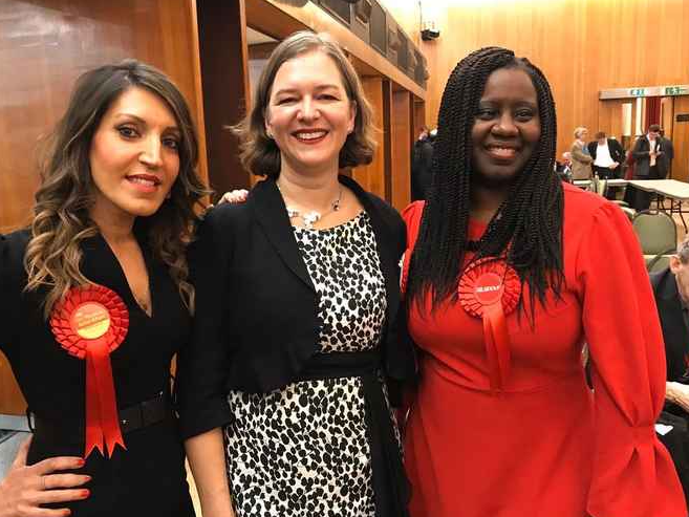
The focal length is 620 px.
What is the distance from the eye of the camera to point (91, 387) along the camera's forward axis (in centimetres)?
120

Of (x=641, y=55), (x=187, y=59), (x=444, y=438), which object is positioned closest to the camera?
(x=444, y=438)

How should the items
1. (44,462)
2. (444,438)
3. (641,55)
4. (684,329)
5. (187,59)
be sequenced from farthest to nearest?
(641,55), (187,59), (684,329), (444,438), (44,462)

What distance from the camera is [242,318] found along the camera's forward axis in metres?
1.36

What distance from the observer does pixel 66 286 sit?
3.83 feet

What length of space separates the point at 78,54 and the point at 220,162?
3.30 feet

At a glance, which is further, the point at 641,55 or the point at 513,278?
the point at 641,55

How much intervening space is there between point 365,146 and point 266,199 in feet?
1.14

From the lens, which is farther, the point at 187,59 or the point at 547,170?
the point at 187,59

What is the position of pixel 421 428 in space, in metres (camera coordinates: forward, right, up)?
(1.51, 0.18, -0.41)

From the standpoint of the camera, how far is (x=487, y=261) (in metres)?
1.39

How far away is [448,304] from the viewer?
1393 mm

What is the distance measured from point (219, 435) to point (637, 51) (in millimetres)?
17759

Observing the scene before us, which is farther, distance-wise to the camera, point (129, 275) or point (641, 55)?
point (641, 55)

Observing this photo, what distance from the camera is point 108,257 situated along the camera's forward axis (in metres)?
1.26

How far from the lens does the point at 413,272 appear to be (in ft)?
4.96

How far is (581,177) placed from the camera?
1227cm

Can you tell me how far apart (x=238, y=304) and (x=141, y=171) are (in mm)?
348

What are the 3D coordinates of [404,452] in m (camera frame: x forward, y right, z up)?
(1.58, 0.15, -0.49)

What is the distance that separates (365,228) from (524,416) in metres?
0.57

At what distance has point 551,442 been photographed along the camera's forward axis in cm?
136

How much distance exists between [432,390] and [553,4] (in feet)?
56.5

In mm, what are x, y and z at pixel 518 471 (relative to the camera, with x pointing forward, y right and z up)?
(1380, 382, -467)
